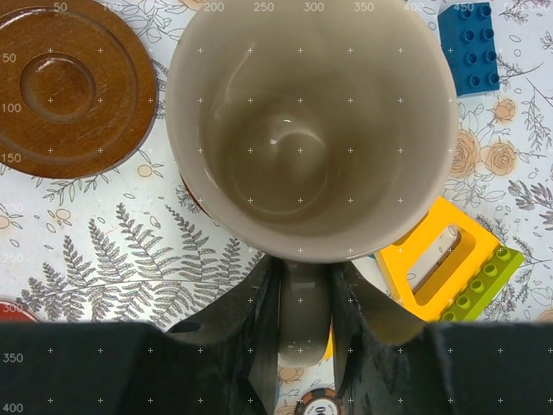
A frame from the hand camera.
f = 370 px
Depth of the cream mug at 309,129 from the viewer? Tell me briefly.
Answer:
That's 0.173 m.
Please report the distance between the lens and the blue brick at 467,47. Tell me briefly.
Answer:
Estimated at 0.262 m.
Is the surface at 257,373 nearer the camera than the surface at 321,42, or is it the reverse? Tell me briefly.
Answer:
The surface at 257,373 is the nearer one.
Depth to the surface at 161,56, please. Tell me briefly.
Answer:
0.248 m or so.
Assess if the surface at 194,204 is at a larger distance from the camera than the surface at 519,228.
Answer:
nope
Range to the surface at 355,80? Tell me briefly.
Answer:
Around 0.139 m.
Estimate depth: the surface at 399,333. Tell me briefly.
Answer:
I'd estimate 0.067 m.
